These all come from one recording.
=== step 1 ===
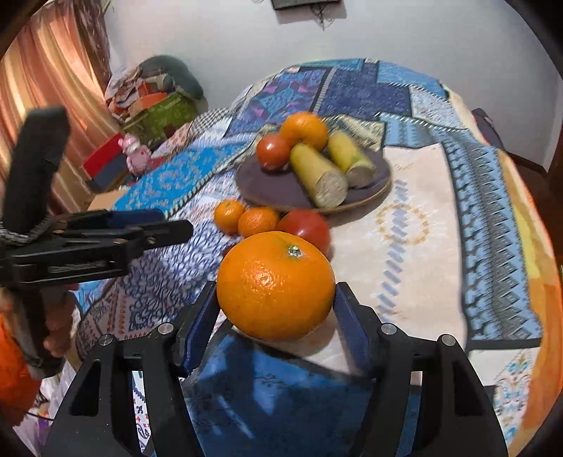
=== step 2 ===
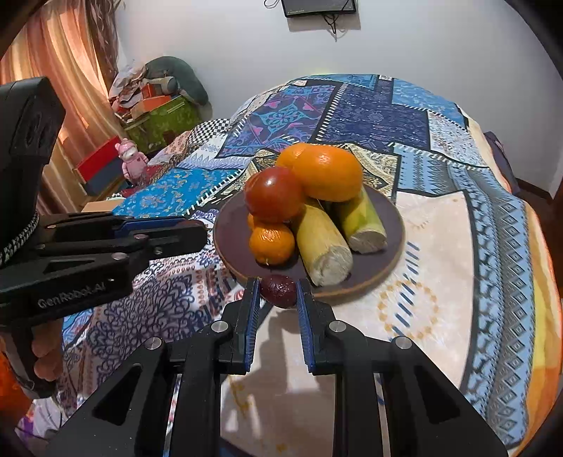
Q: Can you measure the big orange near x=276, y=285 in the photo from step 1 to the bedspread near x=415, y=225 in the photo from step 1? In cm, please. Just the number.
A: 15.7
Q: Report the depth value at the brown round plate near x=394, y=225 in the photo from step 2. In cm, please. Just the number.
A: 19.0
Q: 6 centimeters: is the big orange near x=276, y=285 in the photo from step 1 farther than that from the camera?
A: Yes.
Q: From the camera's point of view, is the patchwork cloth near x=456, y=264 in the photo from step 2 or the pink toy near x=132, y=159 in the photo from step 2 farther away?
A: pink toy
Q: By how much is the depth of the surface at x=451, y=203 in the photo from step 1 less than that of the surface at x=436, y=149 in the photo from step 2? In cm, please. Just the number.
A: 10.9
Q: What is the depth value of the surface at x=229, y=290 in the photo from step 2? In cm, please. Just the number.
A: 18.1
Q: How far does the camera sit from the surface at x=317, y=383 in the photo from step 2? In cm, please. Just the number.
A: 11.8
